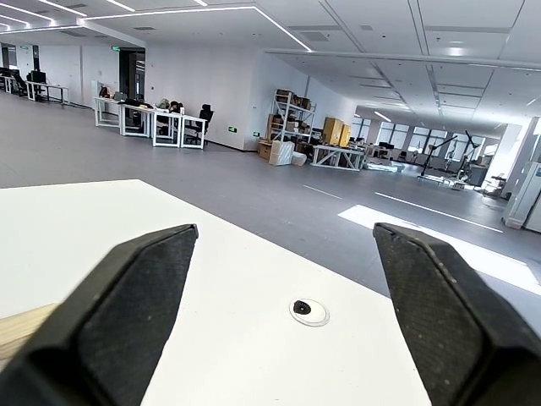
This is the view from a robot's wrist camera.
Prompt: Which one is less deep in the scene, the surface at 213,348 or the surface at 448,272? Tell me briefly.
Response: the surface at 448,272

Prompt: Is it the surface at 228,363 or the surface at 274,328 that's closer to the camera? Tell me briefly.
Response: The nearer one is the surface at 228,363.

Prompt: Find the distance between the surface at 260,305 and the surface at 169,305. Tell me briefly.
Response: That's roughly 29.4 cm.

Prompt: how far away is the surface at 213,348 from the surface at 228,363
Tell me briefly.
Response: Estimated: 2.5 cm.

Prompt: Need depth of the surface at 169,305 from the camera. Tell me briefly.
Response: About 8.2 cm from the camera.

Prompt: Work out how far the surface at 260,305 is from the camera's viewpoint. Tell me briefly.
Response: 36.0 cm or so.

Prompt: How far away does the surface at 334,331 sit from the point where this was shot? Tell me briefly.
Response: 33.7 cm.

Prompt: If you measured straight from the surface at 274,328 to the surface at 334,331 with a ruler, what would you get? Tell me briefly.
Response: My estimate is 8.0 cm.

